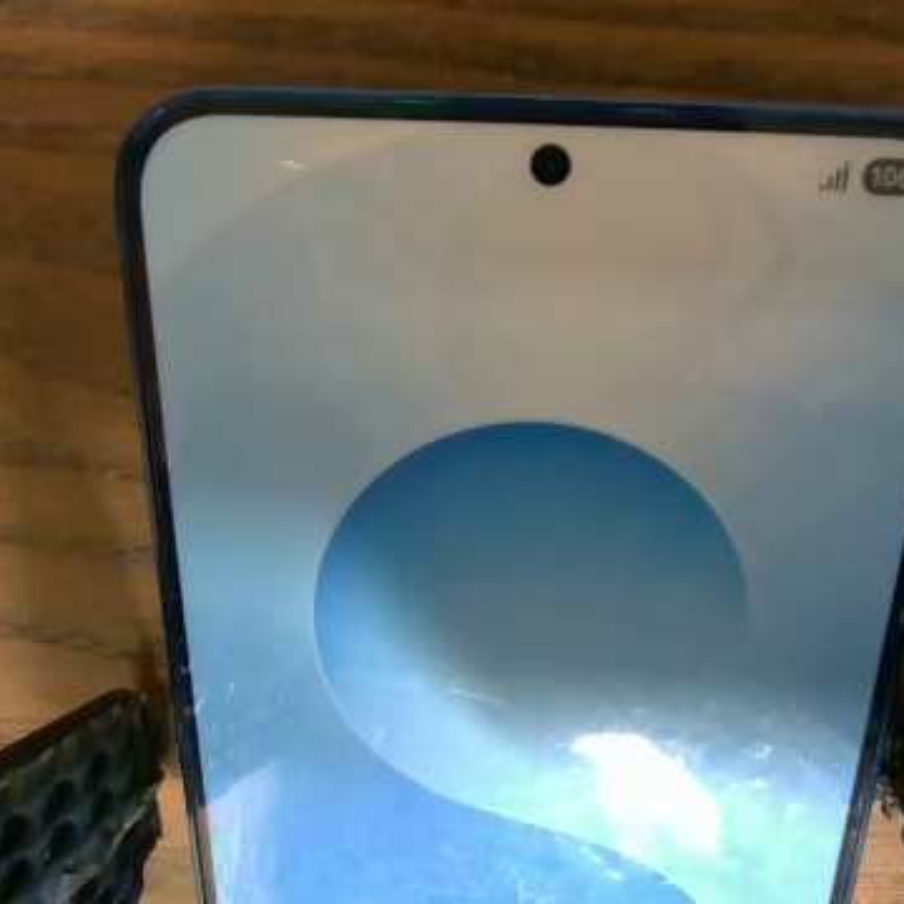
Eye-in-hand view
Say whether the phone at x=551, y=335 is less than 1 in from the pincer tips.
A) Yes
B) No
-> B
